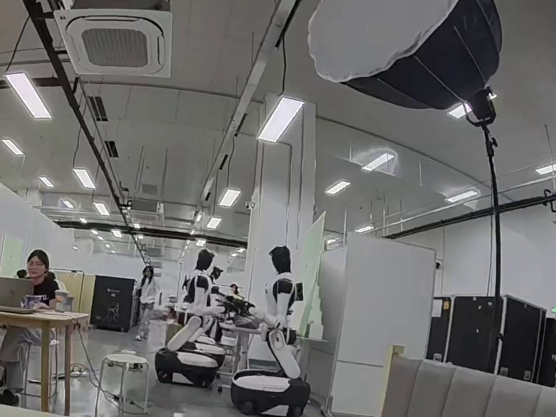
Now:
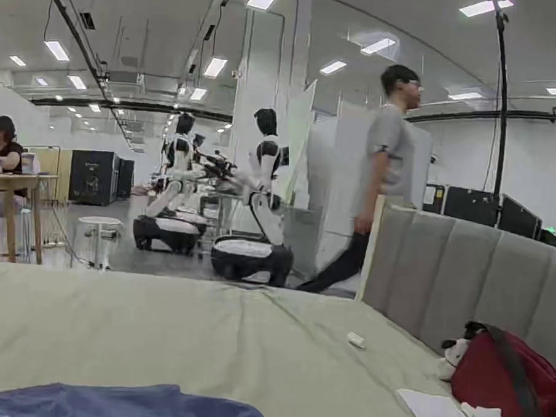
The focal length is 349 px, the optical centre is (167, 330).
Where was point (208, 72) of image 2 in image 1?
[223, 202]
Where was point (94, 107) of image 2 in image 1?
[116, 232]
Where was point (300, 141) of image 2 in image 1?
[312, 271]
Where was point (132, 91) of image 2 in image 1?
[152, 219]
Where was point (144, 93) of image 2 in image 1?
[163, 220]
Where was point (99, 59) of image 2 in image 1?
[122, 187]
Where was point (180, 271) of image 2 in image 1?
[201, 406]
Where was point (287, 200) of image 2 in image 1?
[302, 332]
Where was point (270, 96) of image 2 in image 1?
[282, 224]
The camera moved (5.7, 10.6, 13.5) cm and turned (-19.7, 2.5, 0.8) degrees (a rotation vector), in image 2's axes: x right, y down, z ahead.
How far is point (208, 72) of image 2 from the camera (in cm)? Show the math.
Same point in image 1: (223, 202)
Lens distortion: too large to triangulate
Depth by eye ≈ 585.7 cm
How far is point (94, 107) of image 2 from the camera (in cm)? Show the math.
Same point in image 1: (116, 232)
Lens distortion: too large to triangulate
Depth by eye ≈ 725.0 cm
